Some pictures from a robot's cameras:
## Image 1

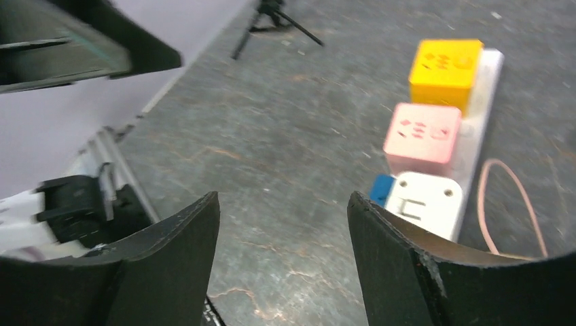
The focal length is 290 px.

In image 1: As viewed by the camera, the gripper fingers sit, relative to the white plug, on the left.
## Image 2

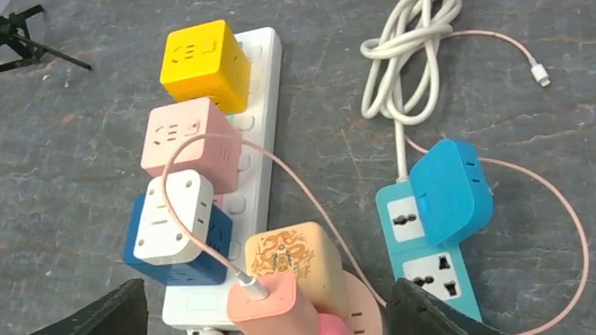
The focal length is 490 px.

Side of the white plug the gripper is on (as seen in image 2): right
